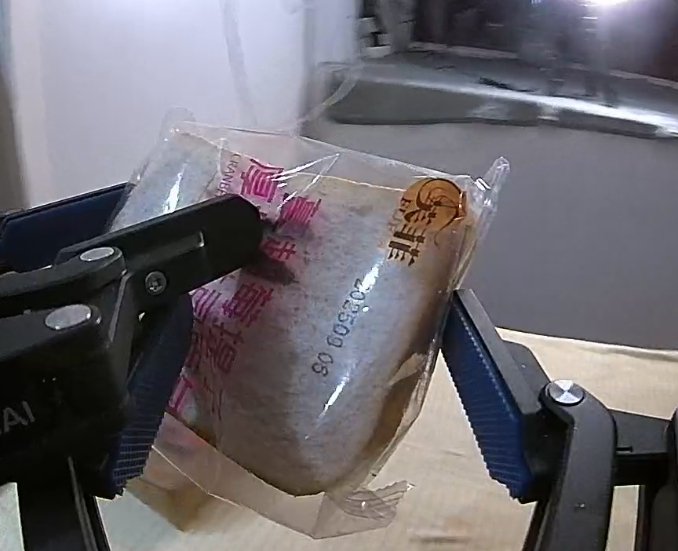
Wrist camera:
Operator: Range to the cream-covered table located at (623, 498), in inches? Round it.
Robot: Roughly 13 in.
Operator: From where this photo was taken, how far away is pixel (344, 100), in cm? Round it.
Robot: I'd say 89 cm.
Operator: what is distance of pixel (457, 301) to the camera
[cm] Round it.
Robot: Approximately 11 cm.
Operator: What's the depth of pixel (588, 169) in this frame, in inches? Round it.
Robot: Roughly 31 in.
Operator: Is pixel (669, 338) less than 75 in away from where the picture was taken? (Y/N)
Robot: Y
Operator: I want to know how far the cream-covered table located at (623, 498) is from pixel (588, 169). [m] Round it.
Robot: About 0.64 m.
